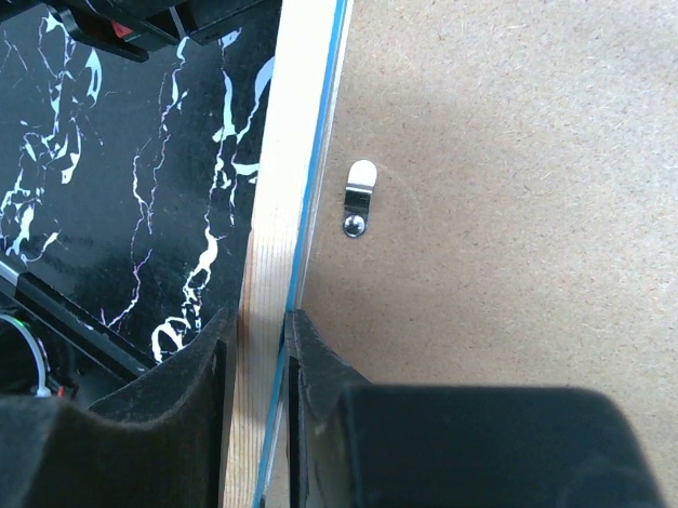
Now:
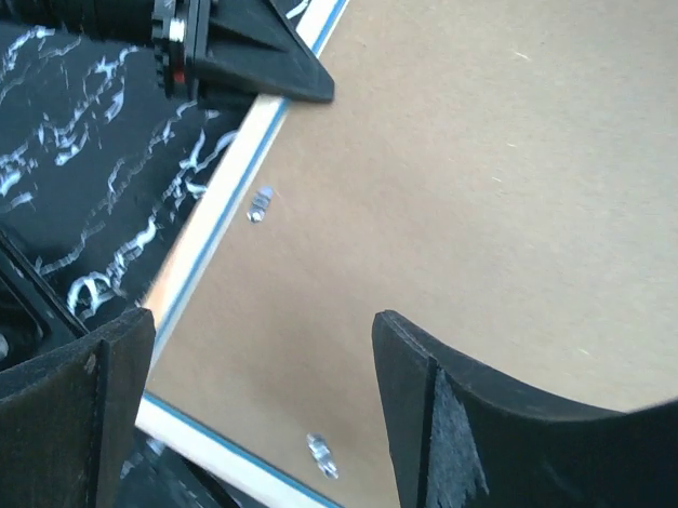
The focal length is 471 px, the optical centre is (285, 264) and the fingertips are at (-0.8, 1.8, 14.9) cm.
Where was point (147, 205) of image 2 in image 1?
[192, 209]
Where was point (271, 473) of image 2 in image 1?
out of view
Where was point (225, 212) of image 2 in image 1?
[302, 226]
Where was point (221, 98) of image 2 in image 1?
[220, 15]
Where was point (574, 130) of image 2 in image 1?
out of view
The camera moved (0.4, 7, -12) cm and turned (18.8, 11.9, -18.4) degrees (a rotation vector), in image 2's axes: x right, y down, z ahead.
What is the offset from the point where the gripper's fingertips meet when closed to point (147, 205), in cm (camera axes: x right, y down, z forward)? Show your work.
Match in image 1: (192, 209)
Lens distortion: small
Corrected for the turn = (192, 209) rotated by (-18.8, -11.9, 18.4) degrees = (83, 319)
Parallax in y = 319 - 205 = 114 px
Pixels from centre = 319 - 264 = 55 px
Depth = (focal length * move down - pixels from centre * move ahead) / parallax = (471 * 7 - 55 * (-12)) / 114 = (3297 - (-660)) / 114 = 3957 / 114 = 34.7 cm
Right of the camera = (x - centre x) * depth / focal length = (147 - 285) * 34.7 / 471 = -10.2 cm
Down from the camera = (y - centre y) * depth / focal length = (205 - 264) * 34.7 / 471 = -4.3 cm
From the fingertips = (right, down, depth) - fingertips = (-10.2, -4.3, 34.7) - (-0.8, 1.8, 14.9) = (-9.4, -6.1, 19.8) cm
If I closed now, would that point be between the fingertips? no
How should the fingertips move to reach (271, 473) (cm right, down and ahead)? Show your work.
Match in image 1: out of view, so can't triangulate
Depth ≈ 23.4 cm
Right of the camera = (x - centre x) * depth / focal length = (271 - 285) * 23.4 / 471 = -0.7 cm
Down from the camera = (y - centre y) * depth / focal length = (473 - 264) * 23.4 / 471 = 10.4 cm
From the fingertips = (right, down, depth) - fingertips = (-0.7, 10.4, 23.4) - (-0.8, 1.8, 14.9) = (0.1, 8.6, 8.5) cm
If I closed now, would that point be between the fingertips? no
